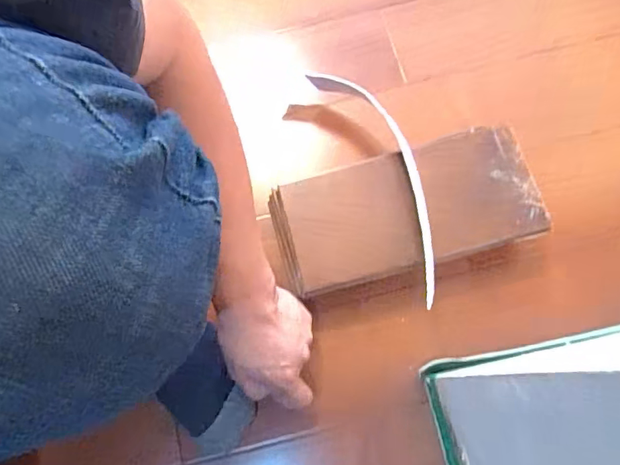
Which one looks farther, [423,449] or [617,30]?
[617,30]

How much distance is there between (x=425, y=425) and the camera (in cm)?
54.1

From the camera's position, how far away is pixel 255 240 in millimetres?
480

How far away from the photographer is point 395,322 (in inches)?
22.09

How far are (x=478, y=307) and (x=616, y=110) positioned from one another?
306 millimetres

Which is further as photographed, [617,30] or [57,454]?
[617,30]

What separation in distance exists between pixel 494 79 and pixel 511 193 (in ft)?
0.643

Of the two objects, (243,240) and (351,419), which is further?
(351,419)

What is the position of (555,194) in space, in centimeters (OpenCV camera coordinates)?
(30.2, -4.7, 61.9)

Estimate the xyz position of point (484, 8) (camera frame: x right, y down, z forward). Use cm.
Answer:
(24.2, -31.1, 69.8)

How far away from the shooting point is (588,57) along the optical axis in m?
0.655

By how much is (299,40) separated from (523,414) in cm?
54.2

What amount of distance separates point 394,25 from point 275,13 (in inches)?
6.62

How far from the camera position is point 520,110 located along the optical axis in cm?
64.1

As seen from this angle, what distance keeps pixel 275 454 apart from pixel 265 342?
0.464 feet

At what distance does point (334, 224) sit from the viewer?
21.67 inches

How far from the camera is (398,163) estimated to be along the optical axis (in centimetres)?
56.3

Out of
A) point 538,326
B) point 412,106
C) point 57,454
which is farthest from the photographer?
point 412,106

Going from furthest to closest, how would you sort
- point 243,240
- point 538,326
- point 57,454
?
point 538,326 > point 57,454 > point 243,240

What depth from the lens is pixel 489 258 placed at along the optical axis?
58.5cm

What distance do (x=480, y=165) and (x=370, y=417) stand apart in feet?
0.992

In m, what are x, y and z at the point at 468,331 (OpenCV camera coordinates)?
(0.181, 0.112, 0.573)

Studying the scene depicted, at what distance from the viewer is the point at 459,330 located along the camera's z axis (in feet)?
1.874
